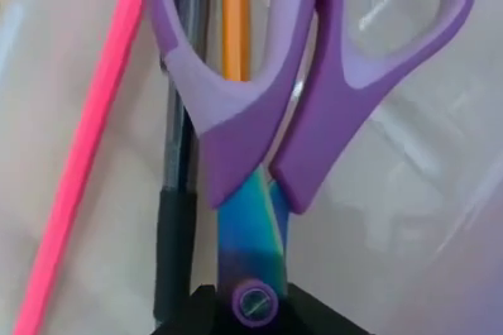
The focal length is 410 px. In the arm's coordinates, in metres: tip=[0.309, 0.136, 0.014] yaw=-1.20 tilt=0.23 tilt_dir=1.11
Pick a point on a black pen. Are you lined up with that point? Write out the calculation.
Black pen: at (175, 216)
Spot straight below the gripper: (243, 299)
Offset right in the picture ≈ -0.020 m
Offset up in the picture ≈ 0.021 m
Picture right, in the arm's axes = (cos(yaw), sin(yaw)) = (cos(-1.20), sin(-1.20)) = (0.362, -0.932)
Picture up, in the arm's axes = (-sin(yaw), cos(yaw)) = (0.932, 0.362)
Move = offset right × picture right + offset up × picture up = -0.020 × (0.362, -0.932) + 0.021 × (0.932, 0.362) = (0.012, 0.026) m
Goal = tip + move = (0.309, 0.136) + (0.012, 0.026) = (0.321, 0.162) m
Distance to move = √(0.012² + 0.026²) = 0.029 m
Lined up (within 0.02 m)? 0.029 ≥ 0.02, so no
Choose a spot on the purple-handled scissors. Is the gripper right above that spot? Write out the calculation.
Purple-handled scissors: at (249, 130)
Spot straight below the gripper: (243, 299)
Offset right in the picture ≈ 0.002 m
Offset up in the picture ≈ 0.043 m
Picture right, in the arm's axes = (cos(yaw), sin(yaw)) = (cos(-1.20), sin(-1.20)) = (0.362, -0.932)
Picture up, in the arm's axes = (-sin(yaw), cos(yaw)) = (0.932, 0.362)
Move = offset right × picture right + offset up × picture up = 0.002 × (0.362, -0.932) + 0.043 × (0.932, 0.362) = (0.041, 0.014) m
Goal = tip + move = (0.309, 0.136) + (0.041, 0.014) = (0.350, 0.150) m
Distance to move = √(0.041² + 0.014²) = 0.043 m
Lined up (within 0.02 m)? 0.043 ≥ 0.02, so no
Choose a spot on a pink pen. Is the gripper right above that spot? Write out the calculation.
Pink pen: at (78, 177)
Spot straight below the gripper: (243, 299)
Offset right in the picture ≈ -0.052 m
Offset up in the picture ≈ 0.031 m
Picture right, in the arm's axes = (cos(yaw), sin(yaw)) = (cos(-1.20), sin(-1.20)) = (0.362, -0.932)
Picture up, in the arm's axes = (-sin(yaw), cos(yaw)) = (0.932, 0.362)
Move = offset right × picture right + offset up × picture up = -0.052 × (0.362, -0.932) + 0.031 × (0.932, 0.362) = (0.010, 0.060) m
Goal = tip + move = (0.309, 0.136) + (0.010, 0.060) = (0.319, 0.196) m
Distance to move = √(0.010² + 0.060²) = 0.061 m
Lined up (within 0.02 m)? 0.061 ≥ 0.02, so no
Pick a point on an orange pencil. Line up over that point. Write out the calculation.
Orange pencil: at (235, 37)
Spot straight below the gripper: (243, 299)
Offset right in the picture ≈ -0.003 m
Offset up in the picture ≈ 0.067 m
Picture right, in the arm's axes = (cos(yaw), sin(yaw)) = (cos(-1.20), sin(-1.20)) = (0.362, -0.932)
Picture up, in the arm's axes = (-sin(yaw), cos(yaw)) = (0.932, 0.362)
Move = offset right × picture right + offset up × picture up = -0.003 × (0.362, -0.932) + 0.067 × (0.932, 0.362) = (0.061, 0.027) m
Goal = tip + move = (0.309, 0.136) + (0.061, 0.027) = (0.370, 0.163) m
Distance to move = √(0.061² + 0.027²) = 0.067 m
Lined up before moving (within 0.02 m)? 0.067 ≥ 0.02, so no
